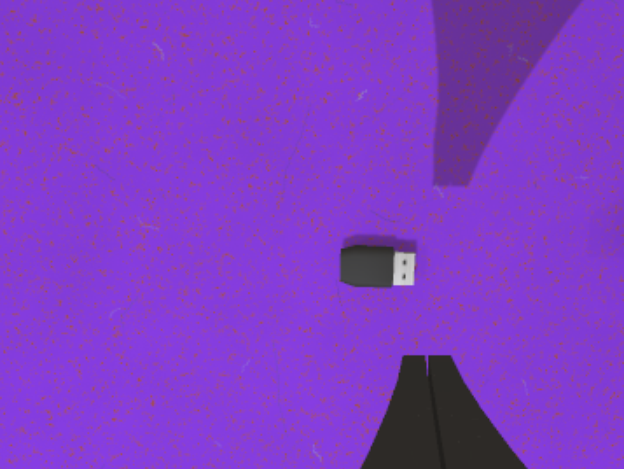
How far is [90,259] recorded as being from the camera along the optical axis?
242 millimetres

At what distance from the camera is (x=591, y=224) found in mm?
202

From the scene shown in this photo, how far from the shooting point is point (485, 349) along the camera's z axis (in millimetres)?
221

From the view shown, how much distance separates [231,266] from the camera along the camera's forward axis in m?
0.232

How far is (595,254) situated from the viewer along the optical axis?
0.671 ft

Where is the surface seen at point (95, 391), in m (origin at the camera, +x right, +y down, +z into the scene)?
(-0.094, 0.070, 0.255)

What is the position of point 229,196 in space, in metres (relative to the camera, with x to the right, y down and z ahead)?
(-0.033, -0.016, 0.226)

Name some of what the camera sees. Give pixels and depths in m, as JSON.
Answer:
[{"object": "plug", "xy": [376, 266], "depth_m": 0.213}]

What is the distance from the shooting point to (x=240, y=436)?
0.815ft

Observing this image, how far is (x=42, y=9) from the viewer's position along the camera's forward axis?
0.730 ft

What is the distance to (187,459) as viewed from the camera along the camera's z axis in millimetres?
255
